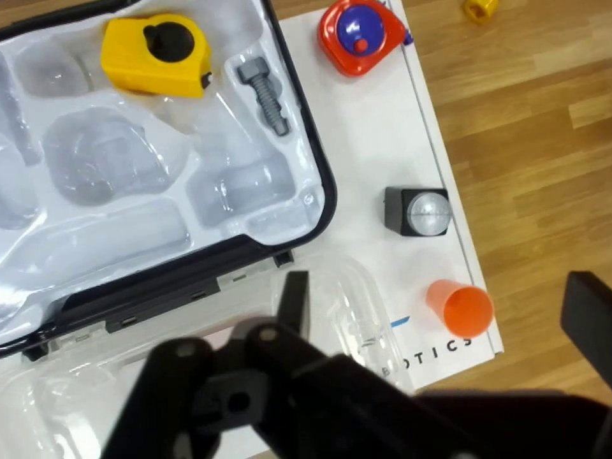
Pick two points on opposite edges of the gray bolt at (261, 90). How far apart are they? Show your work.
Actual size ~ 5.2 cm
Edges: (248, 60), (281, 135)
Apparent size = sqrt((281 - 248)**2 + (135 - 60)**2) = 82 px
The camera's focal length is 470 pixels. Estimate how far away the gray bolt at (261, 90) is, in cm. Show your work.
Depth = focal length * actual size / apparent size = 470 * 5.2 / 82 = 29.8 cm
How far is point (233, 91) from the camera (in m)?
0.32
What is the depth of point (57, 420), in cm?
34.5
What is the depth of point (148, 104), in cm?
32.3
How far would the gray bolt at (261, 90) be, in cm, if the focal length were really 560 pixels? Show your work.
Depth = focal length * actual size / apparent size = 560 * 5.2 / 82 = 35.5 cm
